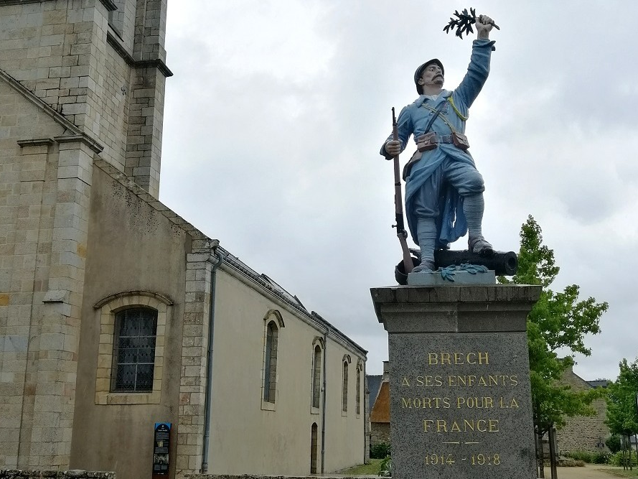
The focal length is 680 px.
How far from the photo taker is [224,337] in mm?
15904

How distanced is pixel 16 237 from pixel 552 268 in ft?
50.9

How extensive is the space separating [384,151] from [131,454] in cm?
947

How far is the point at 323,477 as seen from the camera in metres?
10.6

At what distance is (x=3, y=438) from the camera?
1399cm

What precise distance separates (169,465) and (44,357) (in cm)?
344

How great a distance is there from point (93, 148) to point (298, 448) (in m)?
12.2

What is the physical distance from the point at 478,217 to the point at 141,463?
9748mm

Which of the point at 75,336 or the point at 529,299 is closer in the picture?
the point at 529,299

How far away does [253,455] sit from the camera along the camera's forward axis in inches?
700

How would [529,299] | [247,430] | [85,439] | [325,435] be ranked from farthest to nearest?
[325,435] → [247,430] → [85,439] → [529,299]

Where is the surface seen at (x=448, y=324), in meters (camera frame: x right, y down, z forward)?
(1.31, 0.86, 6.89)

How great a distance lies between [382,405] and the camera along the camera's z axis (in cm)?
4390

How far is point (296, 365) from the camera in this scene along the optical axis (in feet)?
74.8

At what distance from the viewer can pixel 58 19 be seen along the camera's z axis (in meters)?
17.0

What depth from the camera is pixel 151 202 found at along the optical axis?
15.3 meters

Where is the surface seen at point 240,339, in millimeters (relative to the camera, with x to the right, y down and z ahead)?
(-1970, 2491, 17099)

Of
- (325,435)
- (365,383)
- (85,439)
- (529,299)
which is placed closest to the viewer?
(529,299)

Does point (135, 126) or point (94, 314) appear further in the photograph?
point (135, 126)

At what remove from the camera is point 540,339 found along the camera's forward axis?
19530 millimetres

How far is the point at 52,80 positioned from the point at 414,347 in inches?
522

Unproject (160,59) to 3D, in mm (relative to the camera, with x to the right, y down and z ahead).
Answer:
(-4722, -5343, 20403)

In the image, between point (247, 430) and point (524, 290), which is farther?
point (247, 430)
